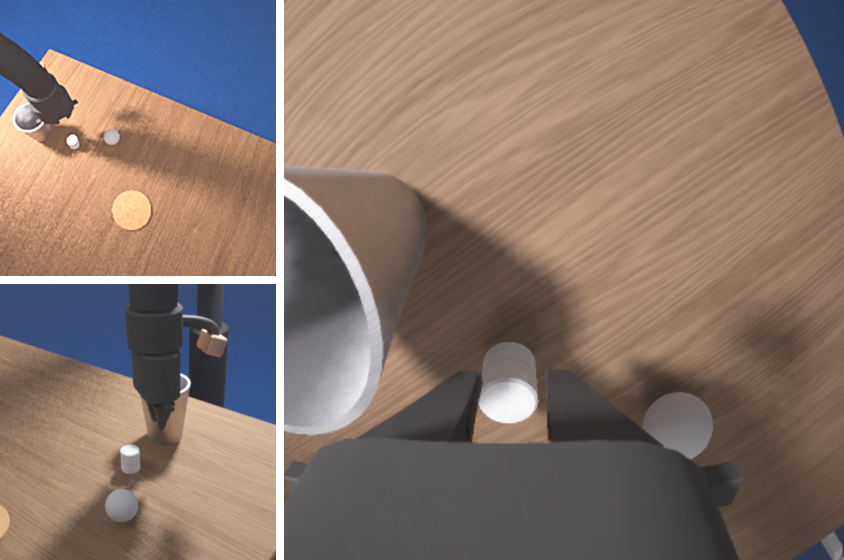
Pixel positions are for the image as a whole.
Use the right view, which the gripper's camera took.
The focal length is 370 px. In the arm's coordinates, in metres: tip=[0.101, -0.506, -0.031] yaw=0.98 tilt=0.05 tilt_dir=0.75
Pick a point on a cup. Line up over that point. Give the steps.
Cup: at (292, 287)
Spot straight below the gripper: (515, 291)
Offset right in the picture ≈ -0.089 m
Offset up in the picture ≈ 0.022 m
Picture right, in the arm's axes = (cos(yaw), sin(yaw)) = (cos(0.98), sin(0.98)) = (0.557, 0.830)
Picture up, in the arm's axes = (-sin(yaw), cos(yaw)) = (-0.830, 0.557)
Move = offset right × picture right + offset up × picture up = -0.089 × (0.557, 0.830) + 0.022 × (-0.830, 0.557) = (-0.068, -0.062) m
Goal = tip + move = (0.101, -0.506) + (-0.068, -0.062) = (0.033, -0.568) m
Length of the move = √((-0.068)² + (-0.062)²) = 0.092 m
Already lined up (within 0.02 m)? 0.092 ≥ 0.02, so no
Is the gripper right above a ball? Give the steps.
Ball: at (679, 423)
Spot straight below the gripper: (515, 291)
Offset right in the picture ≈ 0.078 m
Offset up in the picture ≈ -0.064 m
Picture right, in the arm's axes = (cos(yaw), sin(yaw)) = (cos(0.98), sin(0.98)) = (0.557, 0.830)
Picture up, in the arm's axes = (-sin(yaw), cos(yaw)) = (-0.830, 0.557)
Move = offset right × picture right + offset up × picture up = 0.078 × (0.557, 0.830) + (-0.064) × (-0.830, 0.557) = (0.097, 0.029) m
Goal = tip + move = (0.101, -0.506) + (0.097, 0.029) = (0.198, -0.477) m
Length of the move = √(0.097² + 0.029²) = 0.101 m
Lined up (within 0.02 m)? 0.101 ≥ 0.02, so no
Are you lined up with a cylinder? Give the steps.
Cylinder: at (508, 383)
Spot straight below the gripper: (515, 291)
Offset right in the picture ≈ -0.005 m
Offset up in the picture ≈ -0.029 m
Picture right, in the arm's axes = (cos(yaw), sin(yaw)) = (cos(0.98), sin(0.98)) = (0.557, 0.830)
Picture up, in the arm's axes = (-sin(yaw), cos(yaw)) = (-0.830, 0.557)
Move = offset right × picture right + offset up × picture up = -0.005 × (0.557, 0.830) + (-0.029) × (-0.830, 0.557) = (0.021, -0.020) m
Goal = tip + move = (0.101, -0.506) + (0.021, -0.020) = (0.122, -0.526) m
Length of the move = √(0.021² + (-0.020)²) = 0.029 m
Lined up (within 0.02 m)? 0.029 ≥ 0.02, so no
